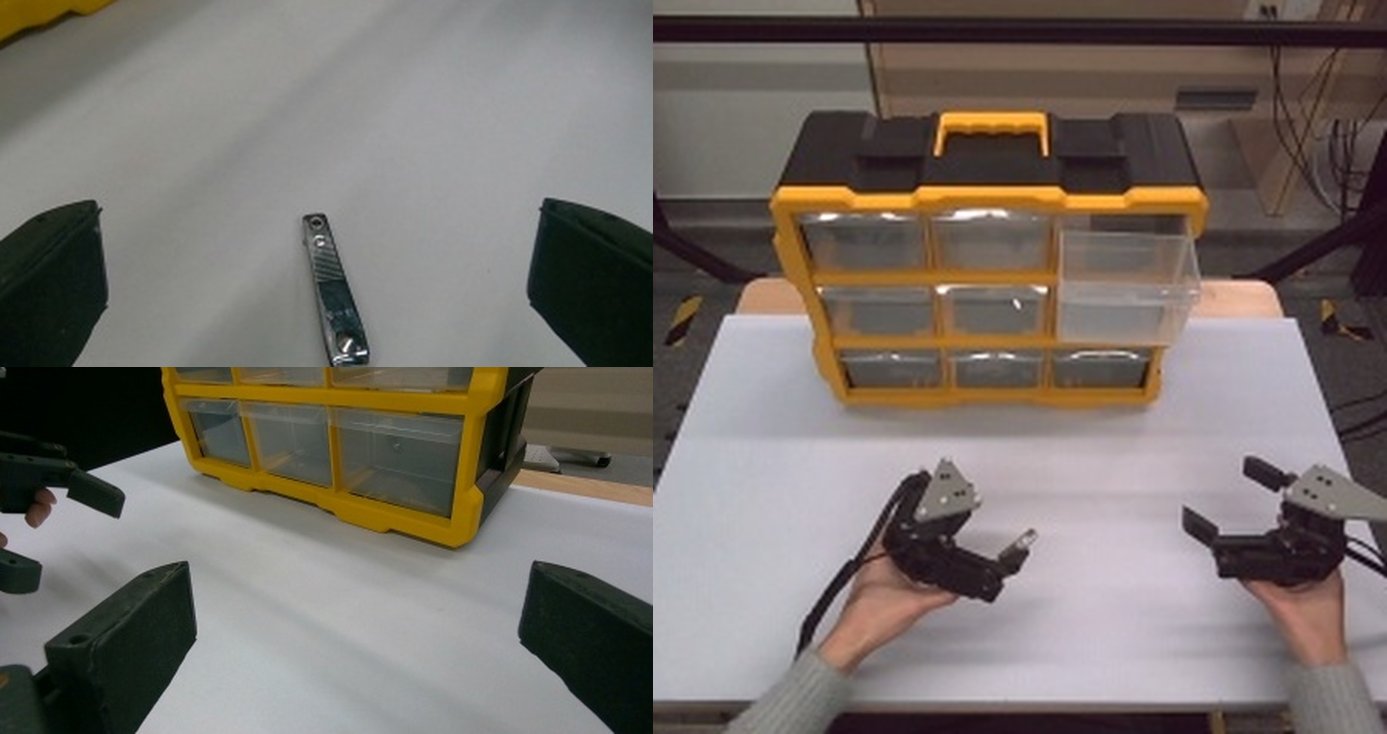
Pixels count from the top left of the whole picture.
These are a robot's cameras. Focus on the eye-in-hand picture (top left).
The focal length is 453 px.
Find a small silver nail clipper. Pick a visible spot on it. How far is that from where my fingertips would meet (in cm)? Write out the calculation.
Where the fingertips would meet: at (310, 215), depth ≈ 11.2 cm
Small silver nail clipper: at (332, 286), depth ≈ 14.7 cm
Forward = object depth − fingertip depth = 14.7 − 11.2 = 3.5 cm
Right of the fingertips ≈ 1.1 cm
Down from the fingertips ≈ 2.5 cm
Straight-line distance = √(forward² + right² + down²) = √(3.5² + 1.1² + 2.5²) = 4.4 cm
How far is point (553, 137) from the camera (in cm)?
20.0
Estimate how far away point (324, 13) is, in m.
0.246
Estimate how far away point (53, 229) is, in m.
0.077
